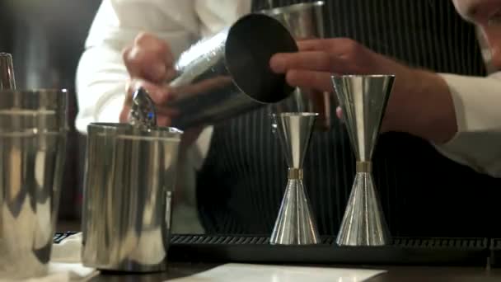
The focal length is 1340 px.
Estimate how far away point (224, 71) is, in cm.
115.1
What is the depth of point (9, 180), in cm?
92.7
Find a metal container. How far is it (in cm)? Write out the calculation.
Position in the image: (128, 197)
Opposite edges: (123, 270), (133, 126)
Size in pixels = sqrt((133 - 123)^2 + (270 - 126)^2) = 144 px
True size: about 10.5 cm
Depth = focal length * true size / size in pixels = 1340 * 10.5 / 144 = 97.7 cm
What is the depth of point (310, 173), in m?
1.55
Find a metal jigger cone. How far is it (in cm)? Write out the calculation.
Position in the image: (363, 141)
Opposite edges: (363, 75), (363, 245)
Size in pixels = 245 - 75 = 170 px
True size: about 13.3 cm
Depth = focal length * true size / size in pixels = 1340 * 13.3 / 170 = 104.8 cm
